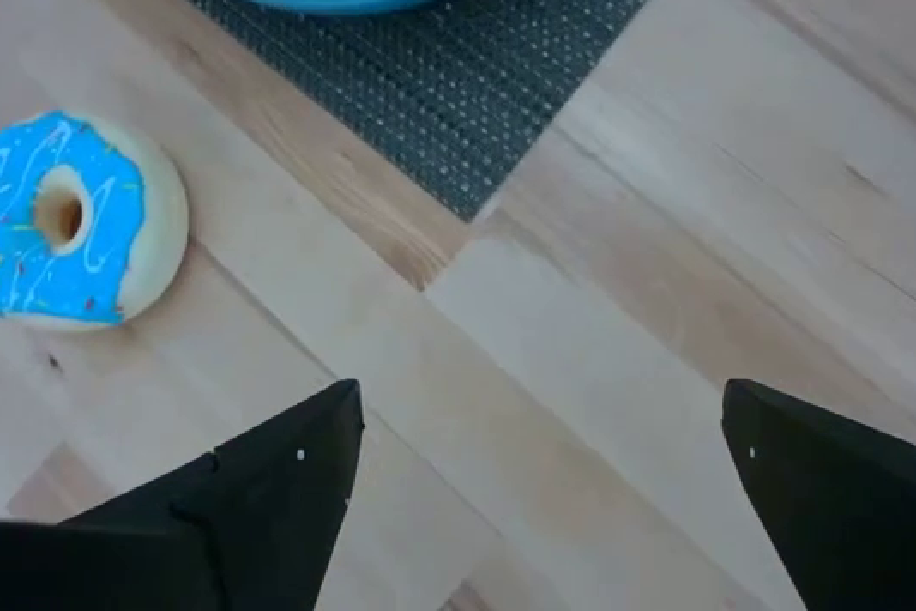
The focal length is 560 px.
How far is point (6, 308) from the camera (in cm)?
19.5
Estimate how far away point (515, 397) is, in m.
0.198
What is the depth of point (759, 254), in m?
0.190
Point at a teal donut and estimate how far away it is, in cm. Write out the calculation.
Position in the image: (33, 278)
Opposite edges: (41, 313), (57, 112)
Apparent size = √((57 − 41)² + (313 − 112)²) = 202 px
Actual size ≈ 7.1 cm
Depth = focal length × actual size ÷ apparent size = 560 × 7.1 ÷ 202 = 19.7 cm
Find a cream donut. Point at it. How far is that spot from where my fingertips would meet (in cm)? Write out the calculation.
Where the fingertips would meet: pixel (545, 401), depth ≈ 10.9 cm
Cream donut: pixel (71, 206), depth ≈ 20.7 cm
Forward = object depth − fingertip depth = 20.7 − 10.9 = 9.8 cm
Right of the fingertips ≈ -16.8 cm
Down from the fingertips ≈ -5.6 cm
Distance = √(forward² + right² + down²) = √(9.8² + (-16.8)² + (-5.6)²) = 20.2 cm
